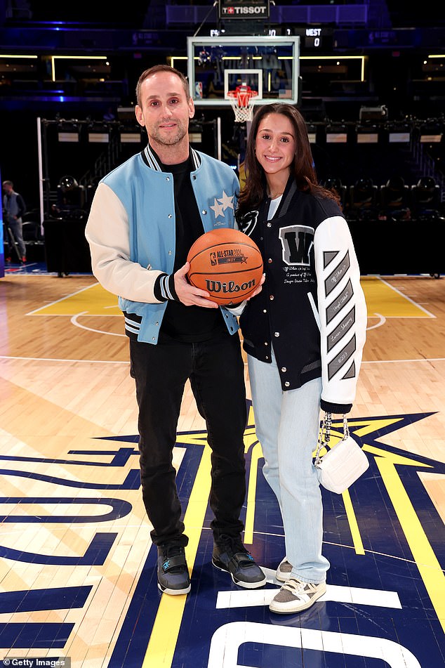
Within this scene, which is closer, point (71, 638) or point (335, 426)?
point (71, 638)

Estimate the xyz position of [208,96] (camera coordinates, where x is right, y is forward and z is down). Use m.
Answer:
(-0.23, 11.62, -3.92)

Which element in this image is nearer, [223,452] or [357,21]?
[223,452]

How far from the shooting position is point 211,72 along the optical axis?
11.7 meters

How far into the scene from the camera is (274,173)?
248cm

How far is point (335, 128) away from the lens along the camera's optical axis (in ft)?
53.4

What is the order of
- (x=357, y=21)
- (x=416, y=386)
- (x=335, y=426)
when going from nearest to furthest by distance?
(x=335, y=426), (x=416, y=386), (x=357, y=21)

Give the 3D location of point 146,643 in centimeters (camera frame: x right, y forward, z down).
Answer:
(-25, 228, 100)

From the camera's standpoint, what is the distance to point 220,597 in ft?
8.37

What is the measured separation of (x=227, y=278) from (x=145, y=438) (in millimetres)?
698

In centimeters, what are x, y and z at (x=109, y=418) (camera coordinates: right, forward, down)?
(-74, 465, 56)

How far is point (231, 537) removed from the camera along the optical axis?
2764 millimetres

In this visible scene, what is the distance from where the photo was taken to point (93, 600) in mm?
2547

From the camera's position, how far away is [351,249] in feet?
7.79

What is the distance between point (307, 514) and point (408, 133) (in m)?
14.7

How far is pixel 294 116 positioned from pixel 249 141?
0.19 metres

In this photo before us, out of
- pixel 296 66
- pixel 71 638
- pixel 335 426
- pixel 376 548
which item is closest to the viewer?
pixel 71 638

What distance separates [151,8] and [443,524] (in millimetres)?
21163

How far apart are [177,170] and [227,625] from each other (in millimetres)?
1616

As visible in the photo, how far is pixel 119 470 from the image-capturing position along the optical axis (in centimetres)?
378

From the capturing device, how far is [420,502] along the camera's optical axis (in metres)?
3.38

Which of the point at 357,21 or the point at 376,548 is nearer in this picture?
the point at 376,548

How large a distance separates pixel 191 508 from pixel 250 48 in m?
9.99
